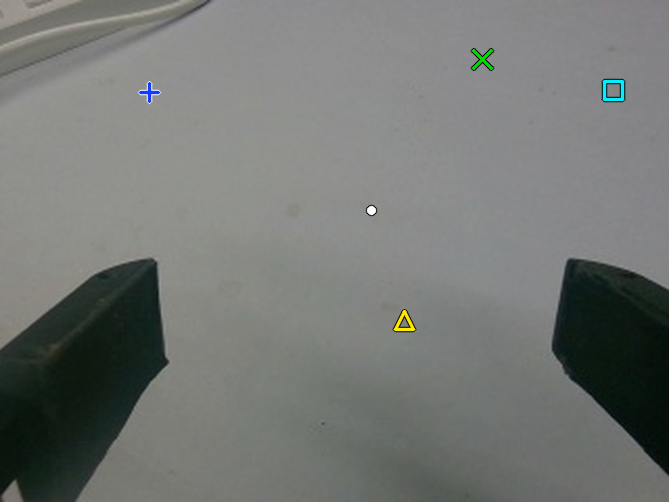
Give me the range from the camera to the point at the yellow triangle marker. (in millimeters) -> 152 millimetres
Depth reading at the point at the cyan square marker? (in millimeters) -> 216 millimetres
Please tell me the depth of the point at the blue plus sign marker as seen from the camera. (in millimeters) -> 249 millimetres
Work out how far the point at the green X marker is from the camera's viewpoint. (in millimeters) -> 240 millimetres
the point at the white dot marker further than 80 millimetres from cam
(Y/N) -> Y
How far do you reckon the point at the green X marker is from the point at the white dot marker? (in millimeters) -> 119 millimetres
